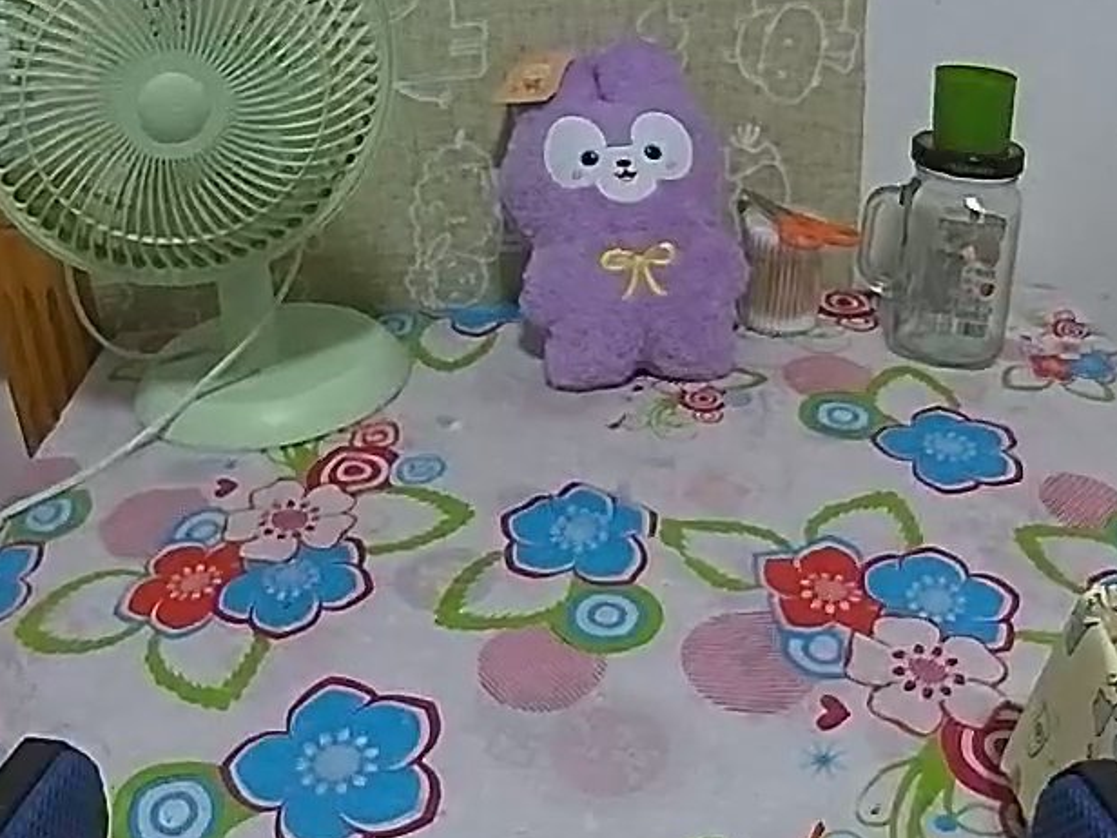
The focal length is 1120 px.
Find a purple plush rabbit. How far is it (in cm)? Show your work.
Location: (615, 191)
Edges: (527, 237), (728, 197)
Size in the image = sqrt((728 - 527)^2 + (237 - 197)^2) = 205 px
Actual size: about 12.6 cm
Distance = focal length * actual size / size in the image = 1120 * 12.6 / 205 = 68.8 cm
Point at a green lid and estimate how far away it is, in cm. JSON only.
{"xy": [967, 93], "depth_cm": 61.1}
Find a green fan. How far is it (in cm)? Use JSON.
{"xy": [182, 44], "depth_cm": 47.5}
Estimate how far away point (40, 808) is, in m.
0.10
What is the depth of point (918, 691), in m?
0.43
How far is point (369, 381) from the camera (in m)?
0.66
